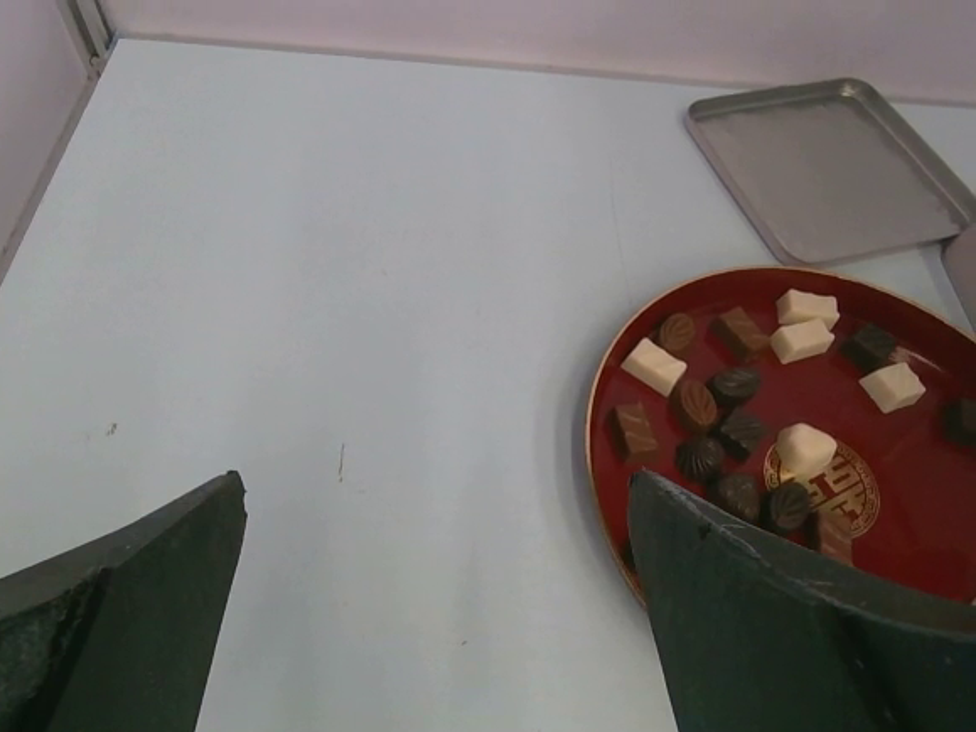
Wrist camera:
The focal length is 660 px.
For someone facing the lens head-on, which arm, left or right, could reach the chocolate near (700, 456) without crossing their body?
left
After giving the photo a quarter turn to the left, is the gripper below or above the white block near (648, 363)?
below
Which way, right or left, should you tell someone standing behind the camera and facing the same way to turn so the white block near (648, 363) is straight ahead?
right
